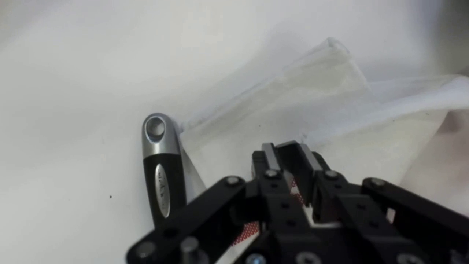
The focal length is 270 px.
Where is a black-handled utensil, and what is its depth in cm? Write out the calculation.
Position in the image: (160, 143)
Endpoints: (144, 171), (182, 166)
Span in the image = sqrt((182 - 144)^2 + (171 - 166)^2) = 38 px
Real span: about 2.7 cm
Distance = focal length * real span / span in the image = 270 * 2.7 / 38 = 19.2 cm
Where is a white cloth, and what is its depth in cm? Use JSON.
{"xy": [367, 124], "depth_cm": 17.1}
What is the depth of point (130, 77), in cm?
21.6
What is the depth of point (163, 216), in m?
0.19
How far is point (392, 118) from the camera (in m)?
0.17
